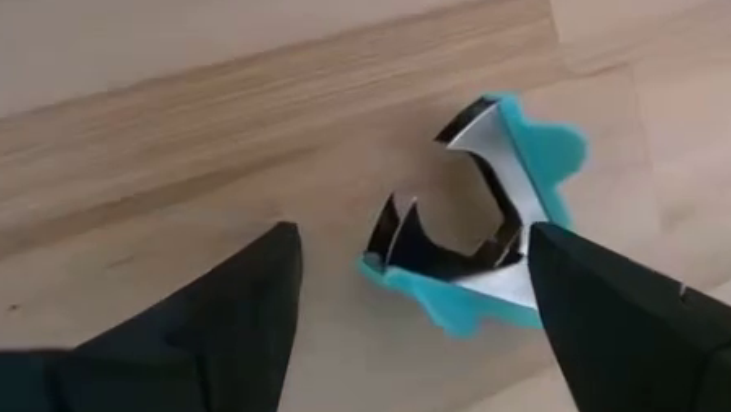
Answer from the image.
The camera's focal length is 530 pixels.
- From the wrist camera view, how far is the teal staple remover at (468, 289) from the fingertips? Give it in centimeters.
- Close to 1.3 centimeters.
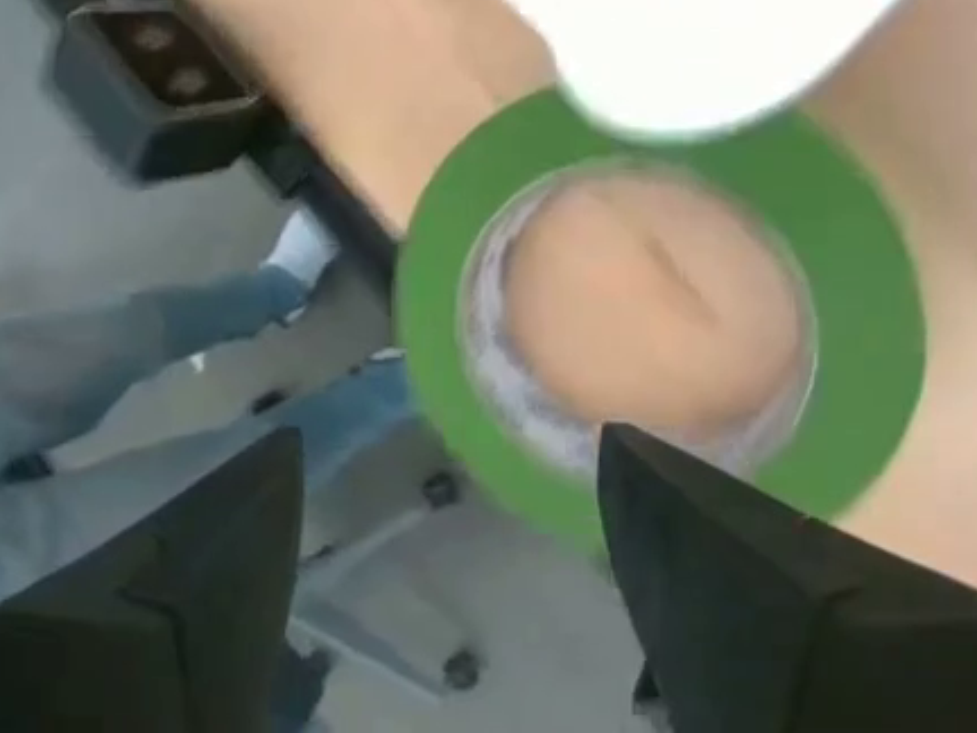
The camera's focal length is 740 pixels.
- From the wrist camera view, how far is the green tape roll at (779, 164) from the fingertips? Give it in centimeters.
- Close to 9.3 centimeters.
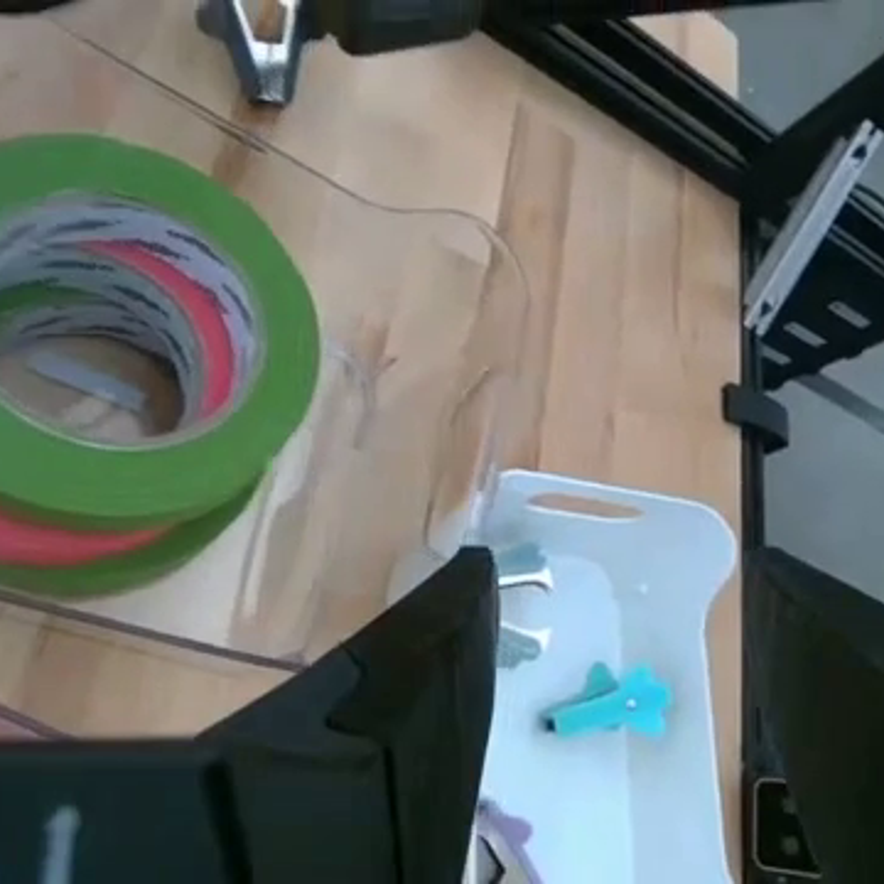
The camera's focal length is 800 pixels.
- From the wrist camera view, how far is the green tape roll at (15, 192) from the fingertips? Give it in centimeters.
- Close to 22.3 centimeters.
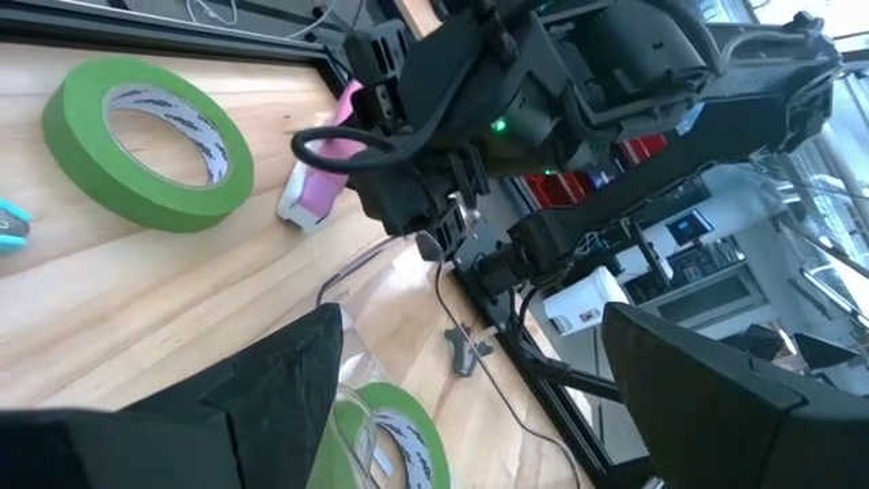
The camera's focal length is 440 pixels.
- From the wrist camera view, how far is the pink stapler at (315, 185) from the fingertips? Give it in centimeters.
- Close to 28.7 centimeters.
